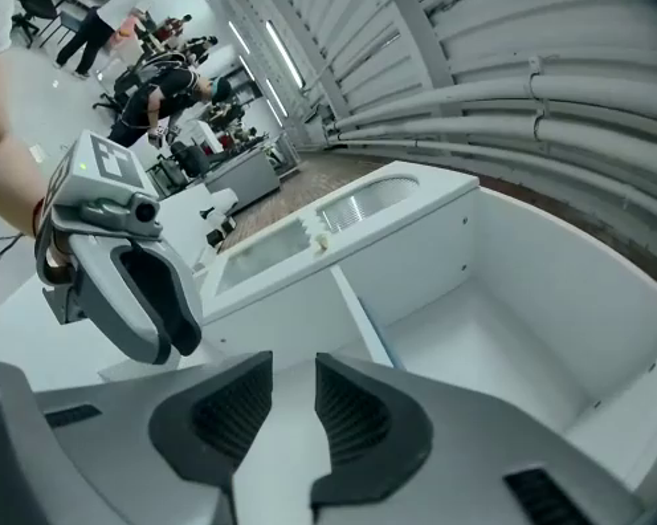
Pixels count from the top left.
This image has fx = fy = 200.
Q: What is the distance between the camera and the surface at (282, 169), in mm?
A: 2851 millimetres.
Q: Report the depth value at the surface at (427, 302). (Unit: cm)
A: 46.7 centimetres.
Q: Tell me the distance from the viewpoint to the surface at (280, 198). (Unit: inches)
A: 83.2 inches.
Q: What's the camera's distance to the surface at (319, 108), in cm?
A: 275.1 centimetres.
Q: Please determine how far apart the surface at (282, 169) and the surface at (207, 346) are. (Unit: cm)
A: 300.7 centimetres.
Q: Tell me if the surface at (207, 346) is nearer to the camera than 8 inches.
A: No.
